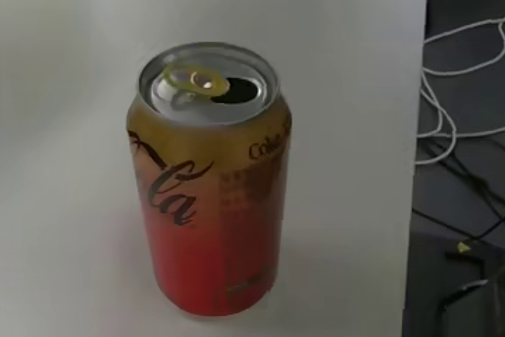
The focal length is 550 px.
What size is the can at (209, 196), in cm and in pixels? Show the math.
Physical size ≈ 13.0 cm
Endpoints: (209, 43), (209, 316)
Size in the image = 316 - 43 = 273 px
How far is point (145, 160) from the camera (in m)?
0.21
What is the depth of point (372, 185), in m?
0.35
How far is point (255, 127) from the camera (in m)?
0.20
